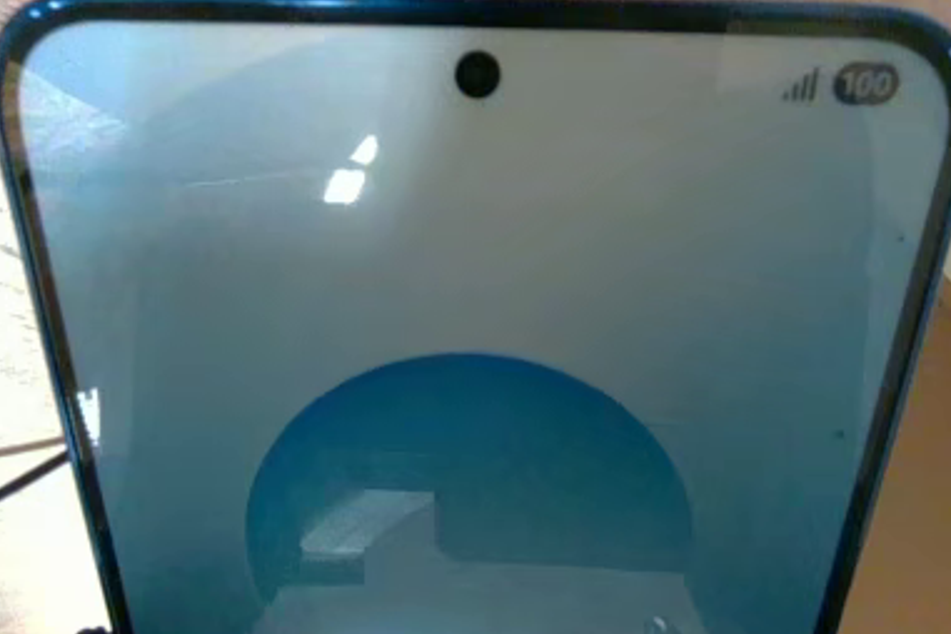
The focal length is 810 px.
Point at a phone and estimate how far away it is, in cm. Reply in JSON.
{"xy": [480, 255], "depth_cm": 7.2}
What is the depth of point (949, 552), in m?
0.787
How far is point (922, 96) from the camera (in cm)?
6.7
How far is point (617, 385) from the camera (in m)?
0.076
